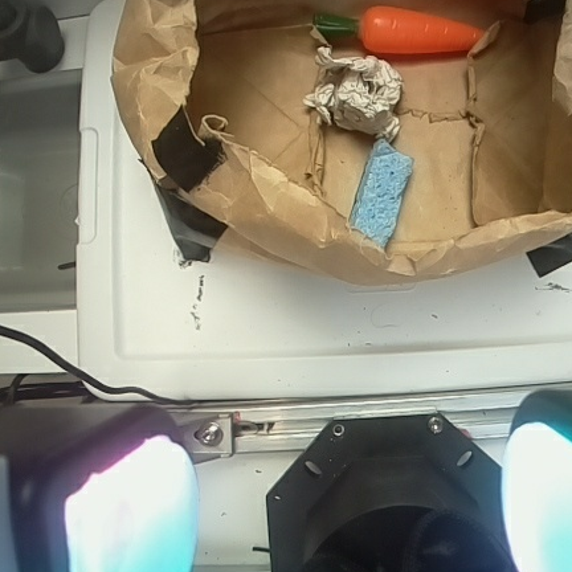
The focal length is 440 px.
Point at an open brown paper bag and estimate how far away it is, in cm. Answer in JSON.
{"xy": [268, 212], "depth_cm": 17.4}
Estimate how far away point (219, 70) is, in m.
0.30
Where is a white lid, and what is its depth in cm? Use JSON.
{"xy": [393, 325], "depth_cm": 28.6}
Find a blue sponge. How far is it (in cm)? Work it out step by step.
Position in the image: (383, 191)
Edges: (358, 187), (401, 200)
Span in pixels = √((401 − 358)² + (200 − 187)²) = 45 px
Physical span ≈ 2.9 cm
Distance from the camera = focal length × physical span / span in pixels = 440 × 2.9 / 45 = 28.4 cm
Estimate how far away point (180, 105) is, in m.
0.17
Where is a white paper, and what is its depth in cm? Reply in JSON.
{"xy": [355, 90], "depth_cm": 26.4}
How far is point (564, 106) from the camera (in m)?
0.19
